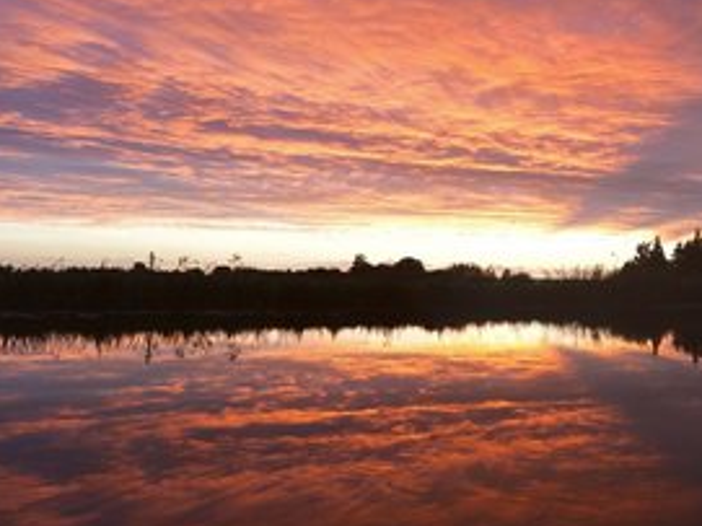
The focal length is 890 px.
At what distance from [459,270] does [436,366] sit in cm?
4815

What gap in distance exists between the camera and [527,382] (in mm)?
18429

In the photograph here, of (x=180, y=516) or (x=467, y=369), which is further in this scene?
(x=467, y=369)

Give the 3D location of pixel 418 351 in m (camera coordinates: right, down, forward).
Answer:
(1.91, 2.52, 25.24)

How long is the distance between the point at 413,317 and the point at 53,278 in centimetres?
1716

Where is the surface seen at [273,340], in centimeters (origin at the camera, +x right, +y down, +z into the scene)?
(-239, 242, 2745)

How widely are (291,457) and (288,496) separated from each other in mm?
1752

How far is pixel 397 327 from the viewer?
3599 centimetres

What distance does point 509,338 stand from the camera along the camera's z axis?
103ft

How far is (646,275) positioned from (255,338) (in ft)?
157

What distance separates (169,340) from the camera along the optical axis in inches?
1054

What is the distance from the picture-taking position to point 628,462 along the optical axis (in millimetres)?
11038

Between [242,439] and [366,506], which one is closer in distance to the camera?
[366,506]

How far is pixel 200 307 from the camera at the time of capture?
41.9m

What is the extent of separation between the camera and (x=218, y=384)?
55.7 feet

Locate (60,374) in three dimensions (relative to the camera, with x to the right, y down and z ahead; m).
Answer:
(-5.93, 2.29, 18.18)

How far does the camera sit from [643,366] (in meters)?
22.2

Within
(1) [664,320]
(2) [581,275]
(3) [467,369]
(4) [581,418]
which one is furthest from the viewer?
(2) [581,275]

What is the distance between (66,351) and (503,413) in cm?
1302

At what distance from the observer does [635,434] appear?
1295 cm

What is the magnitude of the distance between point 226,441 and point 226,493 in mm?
2571

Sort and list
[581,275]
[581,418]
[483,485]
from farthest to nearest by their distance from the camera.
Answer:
[581,275] → [581,418] → [483,485]

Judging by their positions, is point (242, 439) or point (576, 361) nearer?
point (242, 439)
